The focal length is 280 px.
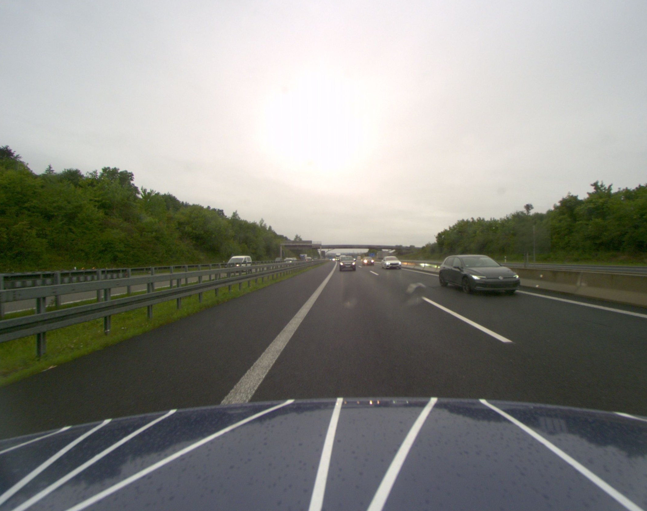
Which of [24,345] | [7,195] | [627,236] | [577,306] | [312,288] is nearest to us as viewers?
[24,345]

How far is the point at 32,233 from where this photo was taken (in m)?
32.7

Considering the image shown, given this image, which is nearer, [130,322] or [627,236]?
[130,322]

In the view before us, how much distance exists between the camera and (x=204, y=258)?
56.7 m

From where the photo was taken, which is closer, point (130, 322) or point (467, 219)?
point (130, 322)

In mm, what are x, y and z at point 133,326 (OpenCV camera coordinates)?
(-5118, 1946, 7895)

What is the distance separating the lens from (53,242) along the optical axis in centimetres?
3269

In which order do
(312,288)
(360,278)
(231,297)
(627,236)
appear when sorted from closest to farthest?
(231,297)
(312,288)
(360,278)
(627,236)

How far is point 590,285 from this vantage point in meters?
8.21

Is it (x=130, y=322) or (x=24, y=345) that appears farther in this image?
(x=130, y=322)

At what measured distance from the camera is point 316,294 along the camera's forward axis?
12459 millimetres

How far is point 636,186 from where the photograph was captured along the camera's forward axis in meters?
39.2

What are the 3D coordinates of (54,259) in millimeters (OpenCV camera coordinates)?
(-29001, 498, 32197)

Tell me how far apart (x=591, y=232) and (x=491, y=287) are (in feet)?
127

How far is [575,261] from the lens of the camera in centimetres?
3486

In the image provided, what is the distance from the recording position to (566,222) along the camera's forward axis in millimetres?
38382

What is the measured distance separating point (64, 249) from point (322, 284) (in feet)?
111

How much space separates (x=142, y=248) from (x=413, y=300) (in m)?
44.8

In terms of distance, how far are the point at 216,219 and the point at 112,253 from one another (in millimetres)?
29871

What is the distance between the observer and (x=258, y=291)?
14391mm

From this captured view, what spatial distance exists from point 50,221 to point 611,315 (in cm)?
5194

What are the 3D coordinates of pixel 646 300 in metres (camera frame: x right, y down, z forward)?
(8.21, 1.14, 6.50)

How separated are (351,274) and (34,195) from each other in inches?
1539
